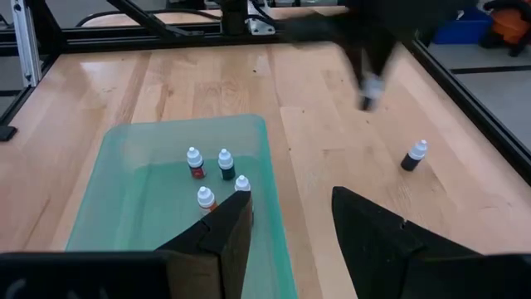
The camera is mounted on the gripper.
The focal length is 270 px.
Determine the left-right offset of the white cap at (205,195) from the fingertips. I need it in centimeters. Reply in plain English. -> Taken left-right from the claw, the white cap at (205,195) is located 7.8 cm left.
Determine the left-right offset of the bottle at (226,161) from the fingertips. I need it in centimeters. Reply in plain English. -> Taken left-right from the claw, the bottle at (226,161) is located 6.1 cm left.
What vertical jog, in the gripper's own frame, puts the fingertips in line with the white cap at (205,195)? I need it in centimeters. Reply in plain English. -> Viewed through the wrist-mounted camera, the white cap at (205,195) is displaced vertically from the gripper's boresight by 9.1 cm down.
Would the gripper still be short of the white cap at (205,195) after advancing 8.1 cm in the direction it points? Yes or no? -> Yes.
I need the approach-axis distance from the fingertips to the bottle at (226,161). I need it in centimeters. Reply in plain English. -> Ignoring sideways offset, the bottle at (226,161) is ahead of the fingertips along the gripper's axis by 20.2 cm.
